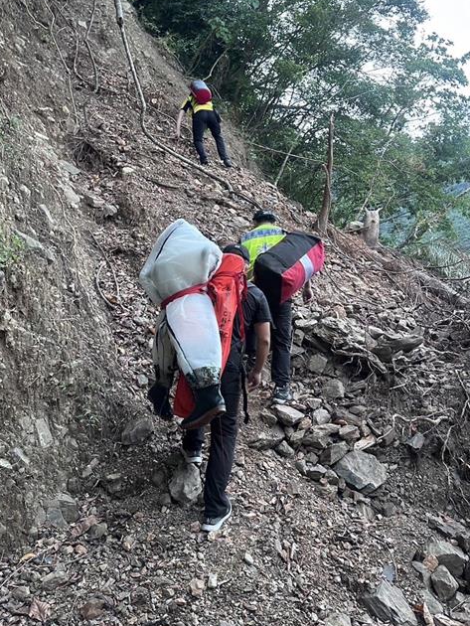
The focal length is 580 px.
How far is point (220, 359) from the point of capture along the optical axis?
293 cm

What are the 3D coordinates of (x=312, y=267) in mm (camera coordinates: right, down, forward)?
(584, -342, 4332)

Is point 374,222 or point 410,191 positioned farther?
point 410,191

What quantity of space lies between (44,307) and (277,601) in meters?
2.07

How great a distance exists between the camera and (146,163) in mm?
6468

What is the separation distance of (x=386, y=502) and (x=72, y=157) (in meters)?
4.28

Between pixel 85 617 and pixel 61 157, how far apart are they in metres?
4.19

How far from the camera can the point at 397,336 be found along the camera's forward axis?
16.7ft

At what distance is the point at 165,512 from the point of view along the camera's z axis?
10.6ft

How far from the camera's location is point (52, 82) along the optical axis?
5988 millimetres

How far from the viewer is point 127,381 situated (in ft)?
12.6

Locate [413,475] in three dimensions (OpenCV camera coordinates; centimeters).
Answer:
(138, 125, 453)

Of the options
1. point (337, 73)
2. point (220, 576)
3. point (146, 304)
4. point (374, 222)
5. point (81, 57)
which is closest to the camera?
point (220, 576)

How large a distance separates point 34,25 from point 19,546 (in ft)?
17.5

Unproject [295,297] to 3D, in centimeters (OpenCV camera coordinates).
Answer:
(59, -15, 559)

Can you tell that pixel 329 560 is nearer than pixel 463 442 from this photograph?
Yes

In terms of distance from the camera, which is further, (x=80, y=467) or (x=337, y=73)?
(x=337, y=73)

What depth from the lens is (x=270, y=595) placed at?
9.92 ft

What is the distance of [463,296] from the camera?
6523mm

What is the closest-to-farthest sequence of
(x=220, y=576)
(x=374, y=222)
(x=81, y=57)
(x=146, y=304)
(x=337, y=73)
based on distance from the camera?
(x=220, y=576), (x=146, y=304), (x=81, y=57), (x=374, y=222), (x=337, y=73)

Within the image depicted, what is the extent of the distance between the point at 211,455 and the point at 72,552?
831 mm

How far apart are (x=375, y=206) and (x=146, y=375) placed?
10.1 m

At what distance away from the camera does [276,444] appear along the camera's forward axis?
162 inches
